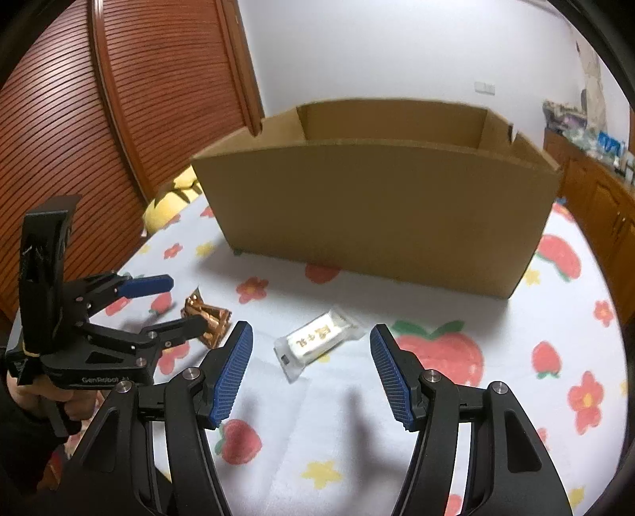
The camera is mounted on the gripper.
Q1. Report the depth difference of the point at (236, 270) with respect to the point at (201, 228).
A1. Looks like -89 millimeters.

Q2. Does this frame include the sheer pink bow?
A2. no

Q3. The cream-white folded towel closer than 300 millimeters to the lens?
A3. I don't see any cream-white folded towel in this image.

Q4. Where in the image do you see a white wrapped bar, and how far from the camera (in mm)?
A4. (317, 337), 171 millimeters

